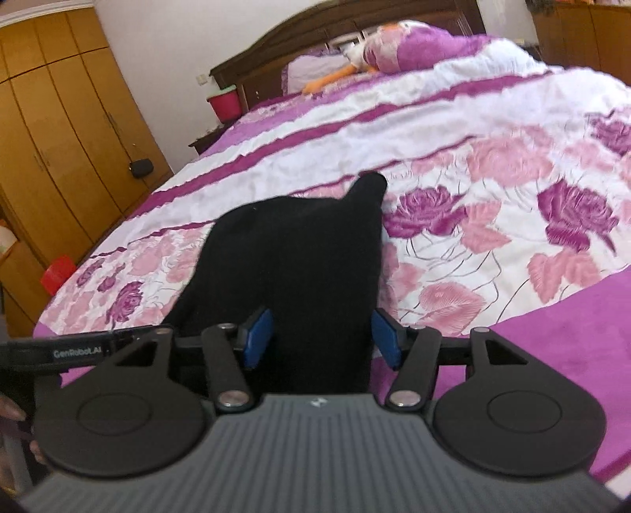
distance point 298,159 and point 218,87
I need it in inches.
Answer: 85.0 inches
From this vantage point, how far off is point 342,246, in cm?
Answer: 21.1 centimetres
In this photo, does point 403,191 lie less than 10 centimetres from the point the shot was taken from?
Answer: No
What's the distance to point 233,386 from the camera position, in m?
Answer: 0.060 metres
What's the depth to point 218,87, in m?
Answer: 2.140 metres
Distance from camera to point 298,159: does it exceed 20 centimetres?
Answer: Yes
